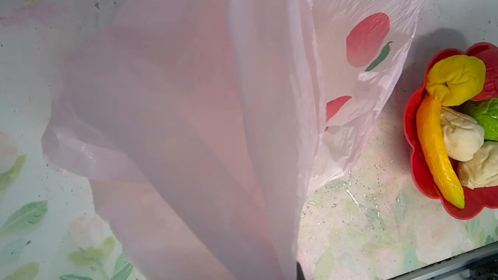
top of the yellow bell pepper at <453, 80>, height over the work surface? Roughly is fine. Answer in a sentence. The top of the yellow bell pepper at <453, 80> is 0.10 m above the work surface.
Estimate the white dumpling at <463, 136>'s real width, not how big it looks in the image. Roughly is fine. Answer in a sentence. The real width of the white dumpling at <463, 136> is roughly 0.06 m.
